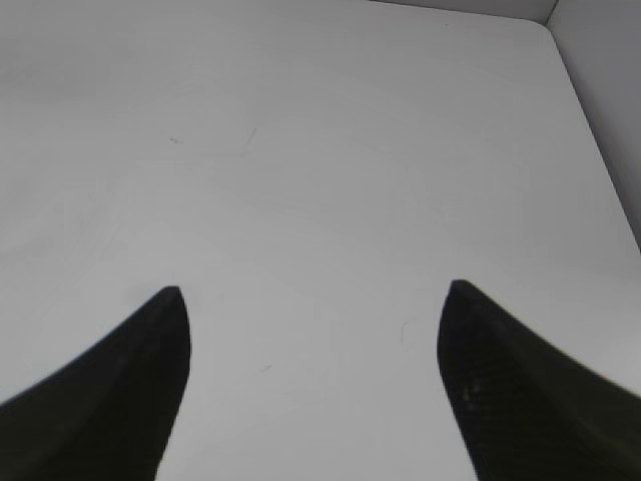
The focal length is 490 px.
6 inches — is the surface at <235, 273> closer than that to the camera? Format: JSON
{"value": false}
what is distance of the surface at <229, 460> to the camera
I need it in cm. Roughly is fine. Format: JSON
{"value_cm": 29}
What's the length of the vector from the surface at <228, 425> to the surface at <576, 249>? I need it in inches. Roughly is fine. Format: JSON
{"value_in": 12}
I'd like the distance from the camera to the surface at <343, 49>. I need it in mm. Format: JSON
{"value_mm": 548}
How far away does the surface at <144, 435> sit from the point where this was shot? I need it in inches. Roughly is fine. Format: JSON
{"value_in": 4}
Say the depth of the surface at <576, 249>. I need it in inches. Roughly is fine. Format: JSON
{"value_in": 16}
